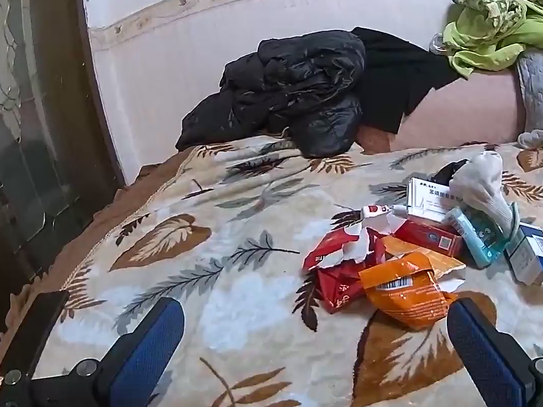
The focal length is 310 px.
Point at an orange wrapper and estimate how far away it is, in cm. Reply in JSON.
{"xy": [404, 292], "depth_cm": 24.1}
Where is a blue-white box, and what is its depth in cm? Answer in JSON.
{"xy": [538, 259], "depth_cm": 25.0}
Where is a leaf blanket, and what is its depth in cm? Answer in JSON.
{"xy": [267, 403], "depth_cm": 19.9}
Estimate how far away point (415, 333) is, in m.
0.25
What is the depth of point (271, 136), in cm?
74.9
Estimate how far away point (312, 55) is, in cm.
71.0
